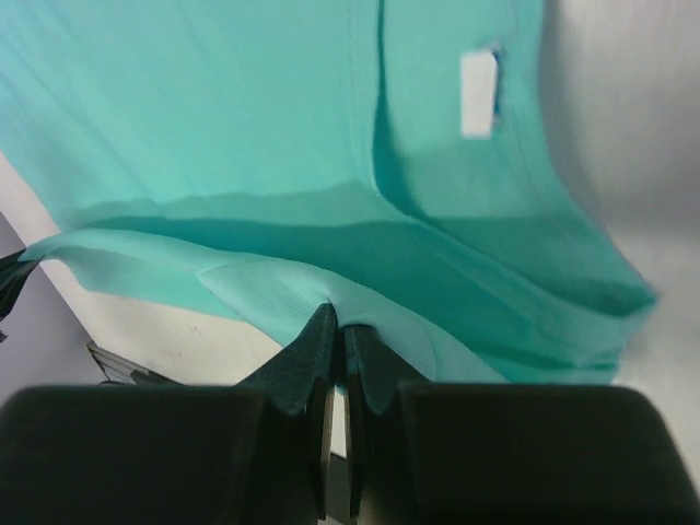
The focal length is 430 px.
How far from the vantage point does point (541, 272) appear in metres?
0.168

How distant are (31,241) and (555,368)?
73.5cm

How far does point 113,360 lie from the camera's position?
0.744 metres

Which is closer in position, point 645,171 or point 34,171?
point 645,171

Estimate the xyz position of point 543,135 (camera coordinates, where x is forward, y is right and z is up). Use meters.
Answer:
(0.141, 0.064, 0.042)

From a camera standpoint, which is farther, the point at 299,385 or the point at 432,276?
the point at 432,276

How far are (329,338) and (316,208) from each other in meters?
0.124

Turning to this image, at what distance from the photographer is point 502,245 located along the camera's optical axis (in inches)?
6.75

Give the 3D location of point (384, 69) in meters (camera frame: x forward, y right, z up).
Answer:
(0.162, 0.014, 0.072)

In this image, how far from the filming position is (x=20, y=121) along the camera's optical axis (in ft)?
1.342

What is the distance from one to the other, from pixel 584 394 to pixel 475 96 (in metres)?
0.134

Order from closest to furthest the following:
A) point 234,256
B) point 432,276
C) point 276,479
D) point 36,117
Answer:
point 276,479 → point 432,276 → point 234,256 → point 36,117

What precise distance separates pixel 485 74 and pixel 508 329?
0.108m

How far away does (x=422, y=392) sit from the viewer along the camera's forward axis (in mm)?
34

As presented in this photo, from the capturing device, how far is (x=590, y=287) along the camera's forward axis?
15.9 centimetres

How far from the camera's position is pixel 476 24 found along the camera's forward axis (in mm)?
136

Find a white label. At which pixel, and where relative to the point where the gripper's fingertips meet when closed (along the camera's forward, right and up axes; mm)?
(478, 94), offset (-3, 47, 75)

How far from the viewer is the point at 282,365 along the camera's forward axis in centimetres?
9.0
